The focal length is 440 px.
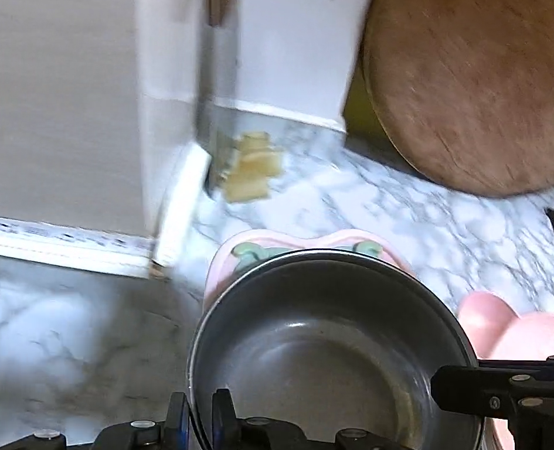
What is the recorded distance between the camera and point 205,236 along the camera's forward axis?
411mm

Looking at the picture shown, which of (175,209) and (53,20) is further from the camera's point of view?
(175,209)

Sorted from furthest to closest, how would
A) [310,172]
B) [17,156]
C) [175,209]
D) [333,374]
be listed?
[310,172] > [175,209] > [17,156] > [333,374]

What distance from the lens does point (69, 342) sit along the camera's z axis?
1.007 ft

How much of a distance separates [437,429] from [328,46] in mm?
383

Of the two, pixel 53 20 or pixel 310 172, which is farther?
pixel 310 172

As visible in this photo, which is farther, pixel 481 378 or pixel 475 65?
pixel 475 65

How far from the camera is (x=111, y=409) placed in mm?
277

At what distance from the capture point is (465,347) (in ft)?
0.54

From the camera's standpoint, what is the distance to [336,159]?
0.53 meters

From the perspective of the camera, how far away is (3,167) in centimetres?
25.8

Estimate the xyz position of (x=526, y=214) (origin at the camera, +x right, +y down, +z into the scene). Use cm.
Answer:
(36.3, -2.9, 56.5)

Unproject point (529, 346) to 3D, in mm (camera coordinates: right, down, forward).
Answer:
(238, 98, 346)

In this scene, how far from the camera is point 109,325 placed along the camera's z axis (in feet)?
1.06

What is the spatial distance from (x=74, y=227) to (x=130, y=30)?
0.16 metres

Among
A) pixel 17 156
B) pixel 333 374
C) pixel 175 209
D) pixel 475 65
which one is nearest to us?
pixel 333 374

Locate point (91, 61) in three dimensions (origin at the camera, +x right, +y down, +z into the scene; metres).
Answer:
(-0.092, -0.090, 0.205)

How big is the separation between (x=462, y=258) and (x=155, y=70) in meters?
0.38

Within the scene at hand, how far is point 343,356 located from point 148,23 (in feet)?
0.61

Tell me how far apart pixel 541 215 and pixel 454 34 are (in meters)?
0.33

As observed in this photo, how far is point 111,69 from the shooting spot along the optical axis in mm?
209

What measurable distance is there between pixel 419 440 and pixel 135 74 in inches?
8.67

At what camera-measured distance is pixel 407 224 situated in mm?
484
